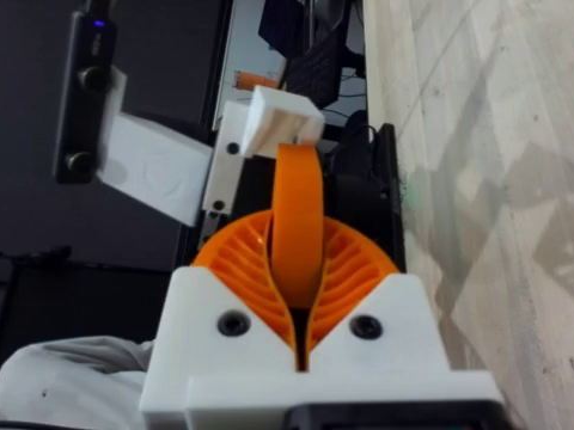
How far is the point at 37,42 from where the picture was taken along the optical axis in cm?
218.8

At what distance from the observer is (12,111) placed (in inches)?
81.69

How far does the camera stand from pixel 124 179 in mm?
331

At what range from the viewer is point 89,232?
200.7 cm

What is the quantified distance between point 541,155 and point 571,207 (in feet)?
0.138

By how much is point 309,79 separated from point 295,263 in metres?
0.862

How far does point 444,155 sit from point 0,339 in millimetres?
1750

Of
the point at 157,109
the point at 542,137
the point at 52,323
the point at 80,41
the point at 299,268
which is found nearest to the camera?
the point at 299,268

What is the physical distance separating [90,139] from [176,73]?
2.253 metres

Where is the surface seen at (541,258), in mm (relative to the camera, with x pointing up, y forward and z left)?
(-26, 255, -149)

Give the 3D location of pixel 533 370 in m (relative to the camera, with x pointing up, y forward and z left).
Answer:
(-0.089, 0.250, -0.141)

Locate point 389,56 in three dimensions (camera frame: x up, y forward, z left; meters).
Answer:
(0.199, 0.545, -0.128)

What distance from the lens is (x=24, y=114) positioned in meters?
2.084

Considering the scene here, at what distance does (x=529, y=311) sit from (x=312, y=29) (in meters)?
0.906

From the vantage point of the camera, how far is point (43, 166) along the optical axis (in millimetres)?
2041

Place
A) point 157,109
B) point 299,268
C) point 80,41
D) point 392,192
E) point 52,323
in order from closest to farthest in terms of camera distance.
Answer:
point 299,268, point 80,41, point 392,192, point 52,323, point 157,109

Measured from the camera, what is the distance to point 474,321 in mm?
309

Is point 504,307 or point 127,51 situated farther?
point 127,51

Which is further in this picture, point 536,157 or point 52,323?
point 52,323

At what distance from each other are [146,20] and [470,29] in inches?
97.12

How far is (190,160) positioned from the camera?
0.311 meters

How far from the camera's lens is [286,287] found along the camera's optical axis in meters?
0.139

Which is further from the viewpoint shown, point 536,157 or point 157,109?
point 157,109
